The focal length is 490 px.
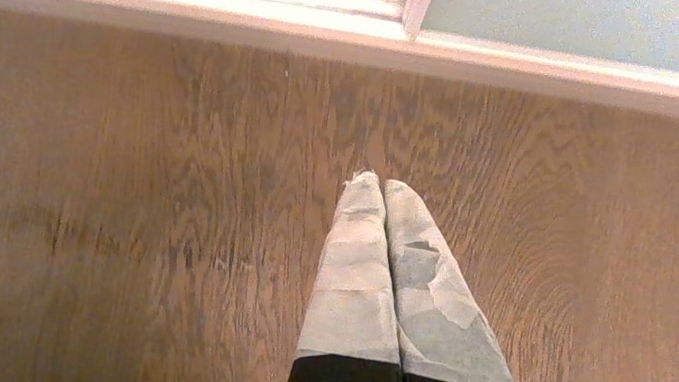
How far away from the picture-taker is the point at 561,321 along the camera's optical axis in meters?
0.629

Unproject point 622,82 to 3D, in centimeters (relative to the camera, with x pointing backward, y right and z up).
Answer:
(-60.1, 34.2, 13.0)

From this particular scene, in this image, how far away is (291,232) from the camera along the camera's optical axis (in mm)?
629

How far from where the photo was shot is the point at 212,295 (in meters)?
0.614

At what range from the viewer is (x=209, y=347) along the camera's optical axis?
0.605 metres

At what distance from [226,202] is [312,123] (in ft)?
0.497

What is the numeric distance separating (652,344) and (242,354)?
530 mm

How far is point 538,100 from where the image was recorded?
2.192 feet

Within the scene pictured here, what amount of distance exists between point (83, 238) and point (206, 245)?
0.156 metres

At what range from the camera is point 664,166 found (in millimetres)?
663

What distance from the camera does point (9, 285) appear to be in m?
0.604

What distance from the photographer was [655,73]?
58.8 centimetres

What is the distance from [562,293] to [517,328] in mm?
75

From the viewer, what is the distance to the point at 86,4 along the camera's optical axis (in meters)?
0.626

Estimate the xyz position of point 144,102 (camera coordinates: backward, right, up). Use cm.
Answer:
(-64.3, -25.3, 11.5)

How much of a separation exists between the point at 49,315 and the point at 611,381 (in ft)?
2.363

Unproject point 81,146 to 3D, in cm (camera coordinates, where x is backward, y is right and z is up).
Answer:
(-63.2, -33.1, 5.7)

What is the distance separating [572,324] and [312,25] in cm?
49.8
